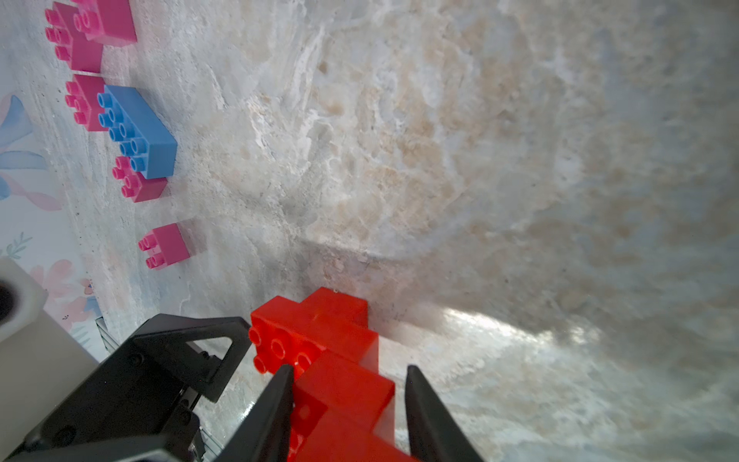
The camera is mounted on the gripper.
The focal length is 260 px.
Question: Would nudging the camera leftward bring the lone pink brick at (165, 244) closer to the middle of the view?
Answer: yes

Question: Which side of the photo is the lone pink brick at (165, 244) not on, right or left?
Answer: right

